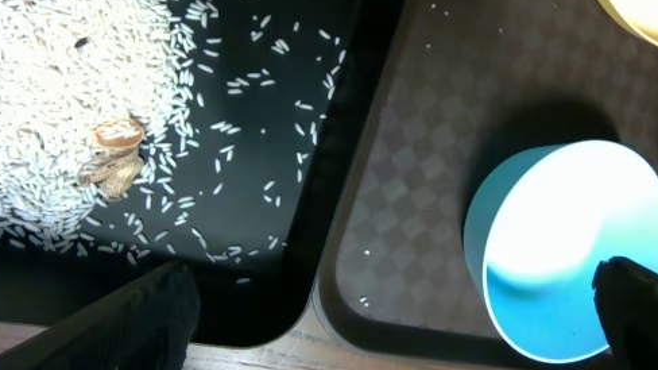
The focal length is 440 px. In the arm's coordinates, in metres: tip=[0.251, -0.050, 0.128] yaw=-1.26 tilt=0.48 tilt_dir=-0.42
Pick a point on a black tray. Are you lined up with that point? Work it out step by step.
Black tray: pixel (31, 286)
Spot straight below the gripper: (302, 167)
Gap right in the picture ~ -0.116 m
Gap up in the picture ~ -0.045 m
Picture right, in the arm's axes = (cos(yaw), sin(yaw)) = (cos(-1.26), sin(-1.26)) = (0.306, -0.952)
Picture up, in the arm's axes = (-sin(yaw), cos(yaw)) = (0.952, 0.306)
Move = gap right * picture right + gap up * picture up = -0.116 * (0.306, -0.952) + (-0.045) * (0.952, 0.306) = (-0.078, 0.097) m
New position = tip + move = (0.251, -0.050) + (-0.078, 0.097) = (0.173, 0.047) m
Length of the move = sqrt((-0.078)**2 + 0.097**2) = 0.124 m
Lined up (within 0.02 m)? 0.124 >= 0.02, so no
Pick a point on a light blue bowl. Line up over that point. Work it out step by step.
Light blue bowl: pixel (568, 212)
Spot straight below the gripper: (302, 167)
Gap right in the picture ~ 0.162 m
Gap up in the picture ~ -0.036 m
Picture right, in the arm's axes = (cos(yaw), sin(yaw)) = (cos(-1.26), sin(-1.26)) = (0.306, -0.952)
Picture up, in the arm's axes = (-sin(yaw), cos(yaw)) = (0.952, 0.306)
Move = gap right * picture right + gap up * picture up = 0.162 * (0.306, -0.952) + (-0.036) * (0.952, 0.306) = (0.015, -0.165) m
New position = tip + move = (0.251, -0.050) + (0.015, -0.165) = (0.266, -0.215) m
Length of the move = sqrt(0.015**2 + (-0.165)**2) = 0.166 m
Lined up to begin with (within 0.02 m)? 0.166 >= 0.02, so no
